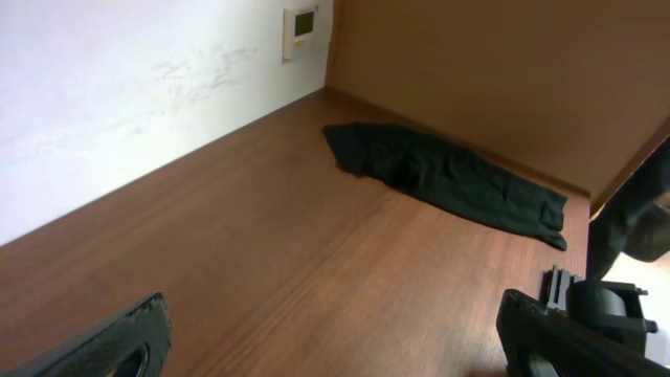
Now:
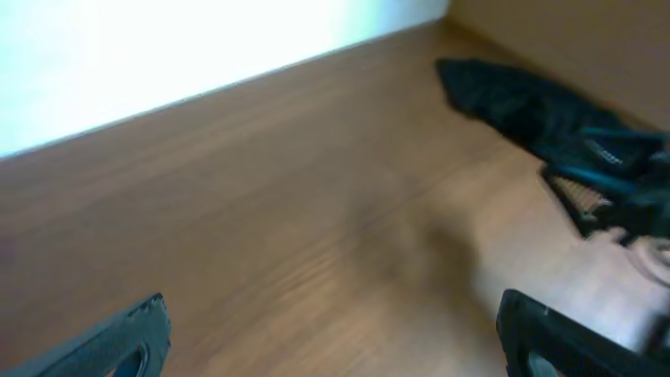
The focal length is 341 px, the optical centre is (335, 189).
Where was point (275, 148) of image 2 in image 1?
[180, 241]
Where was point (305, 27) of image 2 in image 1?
[194, 118]
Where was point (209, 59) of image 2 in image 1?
[97, 164]
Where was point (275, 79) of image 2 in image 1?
[172, 170]
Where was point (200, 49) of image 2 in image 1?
[85, 158]
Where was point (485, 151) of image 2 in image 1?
[377, 204]
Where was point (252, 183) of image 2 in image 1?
[159, 284]
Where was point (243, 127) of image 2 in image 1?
[143, 226]
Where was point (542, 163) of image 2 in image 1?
[425, 206]
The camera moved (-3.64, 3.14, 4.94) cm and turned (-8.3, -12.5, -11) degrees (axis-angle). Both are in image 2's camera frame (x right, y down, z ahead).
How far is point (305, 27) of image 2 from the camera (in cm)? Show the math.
In image 1: (194, 118)
Lens distortion: small
With the camera's turn undone = (194, 118) rotated by (8.3, 12.5, 11) degrees = (291, 52)
Shift in y = 52 - 27 = 25 px
Pixels from centre = 52 - 189 = -137 px
Depth = (focal length · move down - pixels from centre · move ahead) / shift = (341 · 3.14 - (-137) · 4.94) / 25 = (1070.74 - (-676.78)) / 25 = 1747.52 / 25 = 69.9 cm
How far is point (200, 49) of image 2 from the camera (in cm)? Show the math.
In image 1: (85, 158)
Lens distortion: small
With the camera's turn undone = (85, 158) rotated by (8.3, 12.5, 11) degrees = (193, 77)
Shift in y = 77 - 49 = 28 px
Pixels from centre = 77 - 189 = -112 px
Depth = (focal length · move down - pixels from centre · move ahead) / shift = (341 · 3.14 - (-112) · 4.94) / 28 = (1070.74 - (-553.28)) / 28 = 1624.02 / 28 = 58.0 cm
